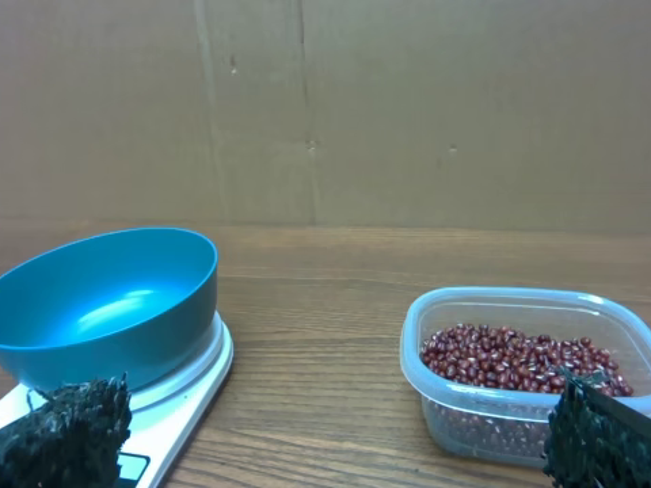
(1) In the wrist cam, what up/down offset separates the end effector's pointing axis from the white scale seen at (168,405) (inches)?
Solution: down 6.5 inches
(2) Is the blue bowl seen at (96,313) leftwards compared to the claw? (Y/N)
Solution: Y
(3) how far away is the blue bowl seen at (96,313) from the camera in this shot
In inches, please.
Solution: 15.1 inches
(4) How far ahead of your fingertips is the white scale seen at (168,405), counting only the way the gripper faces (inches)?
Solution: 6.4 inches
(5) How far should you strafe to line up with the white scale seen at (168,405) (inches)?
Solution: left 5.0 inches
